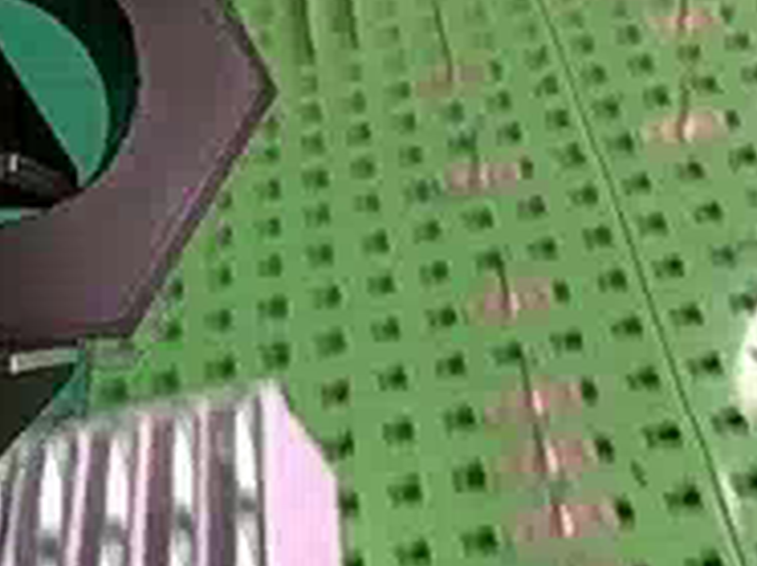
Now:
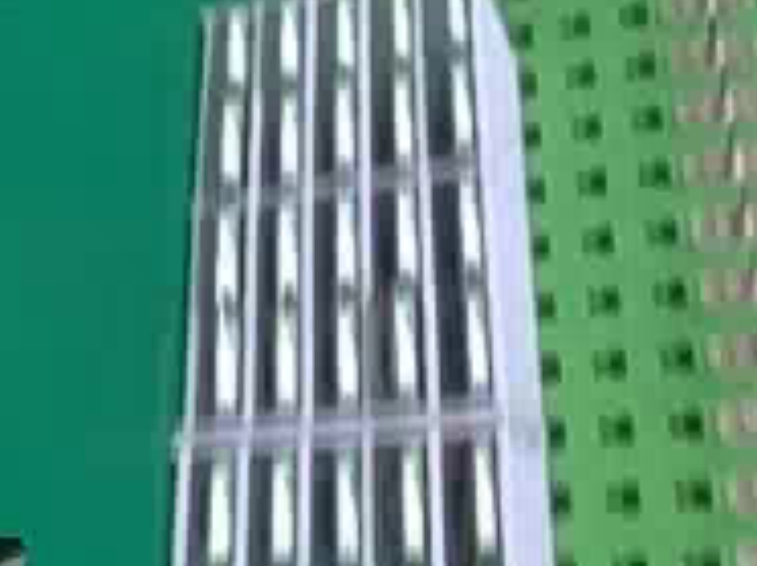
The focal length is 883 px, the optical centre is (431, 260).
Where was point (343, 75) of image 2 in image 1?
[111, 531]
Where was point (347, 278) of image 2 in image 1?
out of view
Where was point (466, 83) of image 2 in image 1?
[252, 540]
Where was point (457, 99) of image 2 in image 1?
[241, 562]
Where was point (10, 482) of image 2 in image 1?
out of view
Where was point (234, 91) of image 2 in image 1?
out of view
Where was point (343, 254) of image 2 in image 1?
out of view
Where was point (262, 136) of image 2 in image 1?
out of view
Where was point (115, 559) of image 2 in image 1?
out of view
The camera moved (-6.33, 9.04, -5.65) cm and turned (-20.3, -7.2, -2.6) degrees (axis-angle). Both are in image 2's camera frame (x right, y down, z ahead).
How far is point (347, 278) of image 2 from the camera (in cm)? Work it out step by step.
In image 1: out of view, so can't triangulate
Depth by eye ≈ 57.4 cm
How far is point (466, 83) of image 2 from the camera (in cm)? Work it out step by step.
In image 1: (252, 540)
Lens distortion: small
With the camera's turn undone = (252, 540) rotated by (20.3, 7.2, 2.6) degrees = (367, 211)
Shift in y = 211 - 83 = 128 px
Pixels from centre = 211 - 260 = -49 px
Depth = (focal length × move down - pixels from centre × move ahead) / shift = (883 × 9.04 - (-49) × (-5.65)) / 128 = (7982.32 - 276.85) / 128 = 7705.47 / 128 = 60.2 cm
